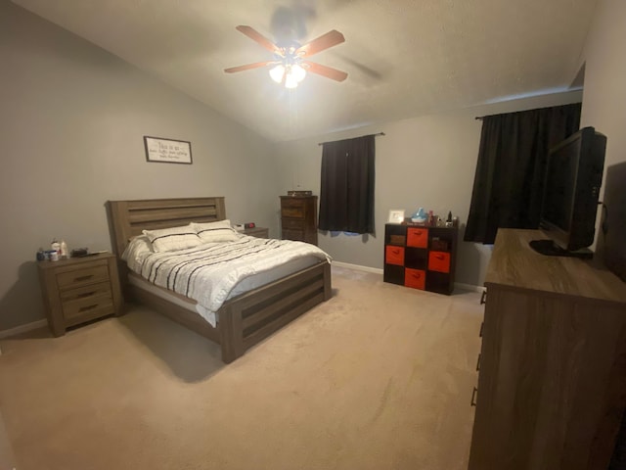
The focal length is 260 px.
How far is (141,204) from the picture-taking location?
11.0 ft

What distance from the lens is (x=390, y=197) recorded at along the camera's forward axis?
4.00 metres

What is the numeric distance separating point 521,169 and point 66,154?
16.2 feet

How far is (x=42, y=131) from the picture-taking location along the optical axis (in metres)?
2.66

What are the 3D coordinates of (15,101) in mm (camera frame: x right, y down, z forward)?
(-2831, -1269, 2516)

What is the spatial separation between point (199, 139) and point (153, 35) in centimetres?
140

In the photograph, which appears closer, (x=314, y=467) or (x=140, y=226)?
(x=314, y=467)

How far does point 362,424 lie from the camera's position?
1.56 m

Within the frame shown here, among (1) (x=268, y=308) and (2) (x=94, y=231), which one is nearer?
(1) (x=268, y=308)

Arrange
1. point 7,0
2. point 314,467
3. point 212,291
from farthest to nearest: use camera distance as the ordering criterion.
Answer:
point 7,0
point 212,291
point 314,467

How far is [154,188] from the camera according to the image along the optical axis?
3.52 metres

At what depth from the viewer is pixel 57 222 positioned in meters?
2.81

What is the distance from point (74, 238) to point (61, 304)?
767mm

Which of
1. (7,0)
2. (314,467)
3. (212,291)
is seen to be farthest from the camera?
(7,0)

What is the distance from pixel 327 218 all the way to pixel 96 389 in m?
3.56

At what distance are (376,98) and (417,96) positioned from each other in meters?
0.48

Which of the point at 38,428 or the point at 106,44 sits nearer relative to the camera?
the point at 38,428

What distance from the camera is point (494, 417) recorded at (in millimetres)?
987

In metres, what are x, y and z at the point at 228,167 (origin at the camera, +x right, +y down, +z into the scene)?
(-1.40, -1.11, 4.38)

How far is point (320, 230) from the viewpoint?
488 centimetres

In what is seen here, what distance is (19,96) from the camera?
2.53 m

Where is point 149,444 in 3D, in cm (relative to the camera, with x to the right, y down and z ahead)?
(-91, 115, 146)

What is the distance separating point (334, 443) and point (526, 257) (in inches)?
54.6
